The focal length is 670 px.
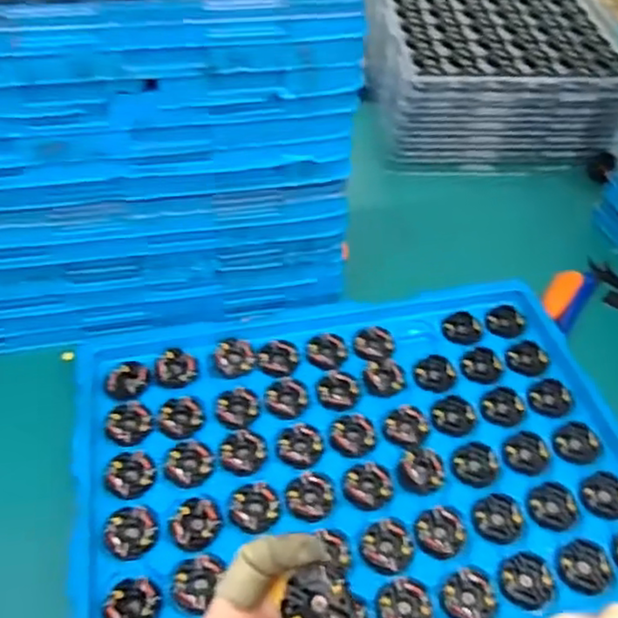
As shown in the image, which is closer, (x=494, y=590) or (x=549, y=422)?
(x=494, y=590)

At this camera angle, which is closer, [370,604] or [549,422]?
[370,604]

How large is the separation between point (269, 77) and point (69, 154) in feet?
0.440

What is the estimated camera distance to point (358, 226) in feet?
2.804

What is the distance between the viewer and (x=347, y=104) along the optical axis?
44.8cm

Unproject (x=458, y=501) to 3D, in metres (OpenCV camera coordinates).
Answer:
(0.097, 0.124, 0.442)

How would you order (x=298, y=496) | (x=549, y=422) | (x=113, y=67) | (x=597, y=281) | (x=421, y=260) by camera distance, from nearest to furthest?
(x=113, y=67) < (x=298, y=496) < (x=549, y=422) < (x=597, y=281) < (x=421, y=260)

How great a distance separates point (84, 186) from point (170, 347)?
0.463ft

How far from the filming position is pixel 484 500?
44.1cm

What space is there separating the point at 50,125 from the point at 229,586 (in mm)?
284

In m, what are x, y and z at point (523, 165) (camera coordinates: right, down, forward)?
(0.233, -0.157, 0.720)

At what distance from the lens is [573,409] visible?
494 millimetres

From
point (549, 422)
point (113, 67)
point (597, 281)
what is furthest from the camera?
point (597, 281)

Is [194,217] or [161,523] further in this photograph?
[194,217]

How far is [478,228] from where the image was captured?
0.842 metres

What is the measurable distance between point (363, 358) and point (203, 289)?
13.6 cm

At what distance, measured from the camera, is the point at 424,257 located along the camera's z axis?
0.863 meters

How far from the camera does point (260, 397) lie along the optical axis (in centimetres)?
49.2

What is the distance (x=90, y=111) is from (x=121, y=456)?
0.224m

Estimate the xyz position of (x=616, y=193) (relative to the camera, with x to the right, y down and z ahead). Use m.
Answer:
(0.294, -0.111, 0.633)

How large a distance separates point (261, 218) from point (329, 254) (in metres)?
0.068

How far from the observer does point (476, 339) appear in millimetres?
539

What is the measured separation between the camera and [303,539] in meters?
0.293
